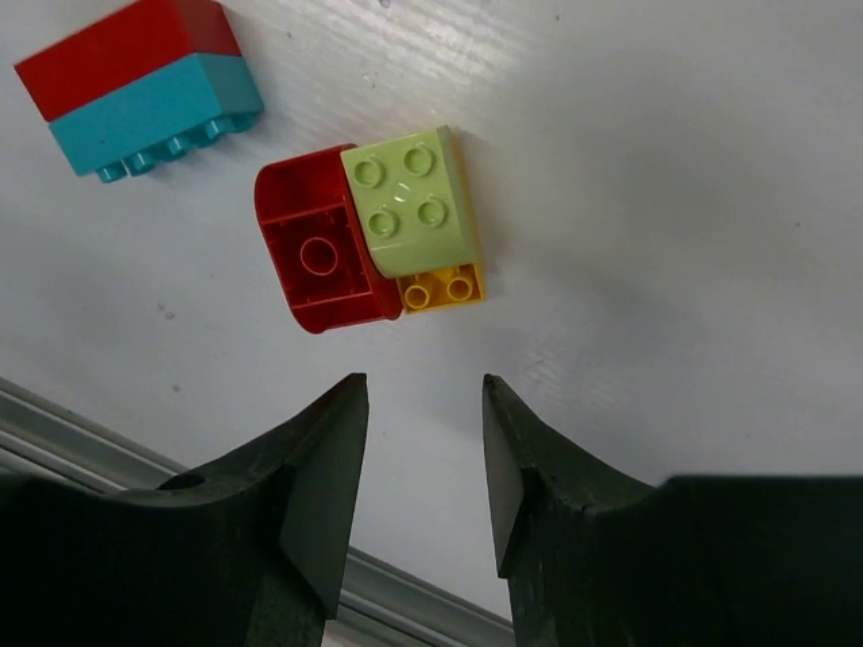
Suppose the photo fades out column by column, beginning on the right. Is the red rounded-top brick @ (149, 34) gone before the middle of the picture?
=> no
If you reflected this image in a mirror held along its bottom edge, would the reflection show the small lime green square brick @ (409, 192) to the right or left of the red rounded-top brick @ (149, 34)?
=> right
